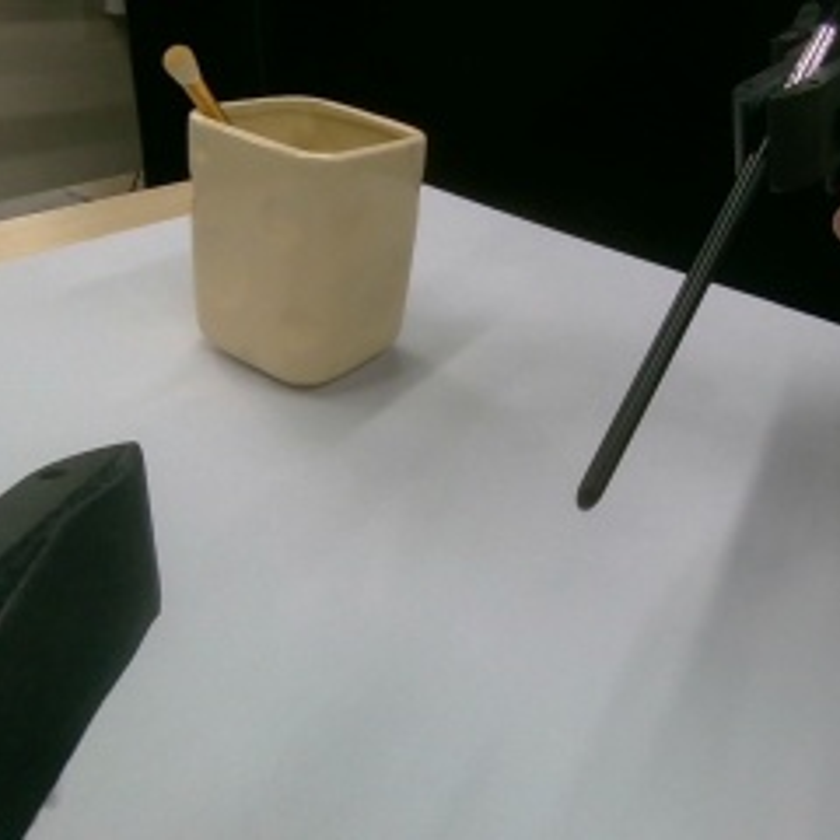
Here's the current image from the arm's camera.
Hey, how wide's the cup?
About 98 mm
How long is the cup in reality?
About 139 mm
